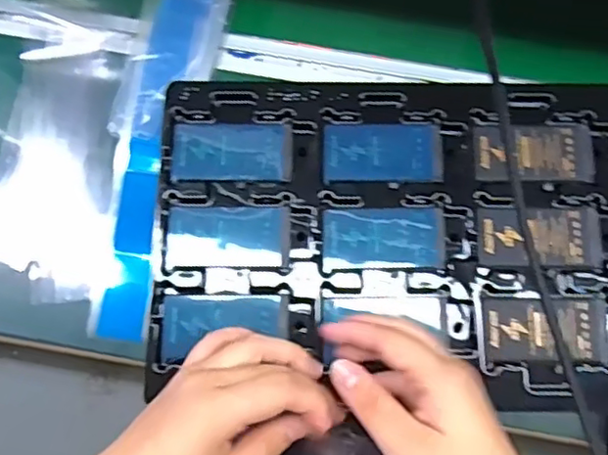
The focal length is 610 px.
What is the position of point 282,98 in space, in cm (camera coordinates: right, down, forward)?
(-1.5, -9.2, 43.3)

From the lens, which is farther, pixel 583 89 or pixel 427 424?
pixel 583 89

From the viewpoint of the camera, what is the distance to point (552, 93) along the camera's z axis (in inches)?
16.78

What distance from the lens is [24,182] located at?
23.48 inches

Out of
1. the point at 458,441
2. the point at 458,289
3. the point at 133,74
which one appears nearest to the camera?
the point at 458,441

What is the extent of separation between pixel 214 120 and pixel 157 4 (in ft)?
0.76

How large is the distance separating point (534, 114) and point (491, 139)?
0.04 meters

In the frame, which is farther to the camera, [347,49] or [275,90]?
[347,49]

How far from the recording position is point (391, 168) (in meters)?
0.43

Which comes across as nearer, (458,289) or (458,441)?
(458,441)

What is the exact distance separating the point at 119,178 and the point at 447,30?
1.188ft

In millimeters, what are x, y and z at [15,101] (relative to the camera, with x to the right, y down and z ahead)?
(-282, -124, 605)

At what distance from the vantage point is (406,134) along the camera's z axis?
1.420 ft

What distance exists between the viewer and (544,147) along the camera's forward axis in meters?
0.43

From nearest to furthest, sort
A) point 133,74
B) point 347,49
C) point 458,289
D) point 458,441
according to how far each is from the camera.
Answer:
point 458,441
point 458,289
point 133,74
point 347,49

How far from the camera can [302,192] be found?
425 millimetres

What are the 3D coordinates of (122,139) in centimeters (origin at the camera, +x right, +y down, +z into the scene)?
(-17.0, -8.3, 58.1)

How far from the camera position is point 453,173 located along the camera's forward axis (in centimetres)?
42.8

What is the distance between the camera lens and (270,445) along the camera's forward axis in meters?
0.33

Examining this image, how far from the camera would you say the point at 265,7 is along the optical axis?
2.082ft

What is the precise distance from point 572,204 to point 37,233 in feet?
1.53

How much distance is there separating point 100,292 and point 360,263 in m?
0.28

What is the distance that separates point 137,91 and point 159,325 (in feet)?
0.88
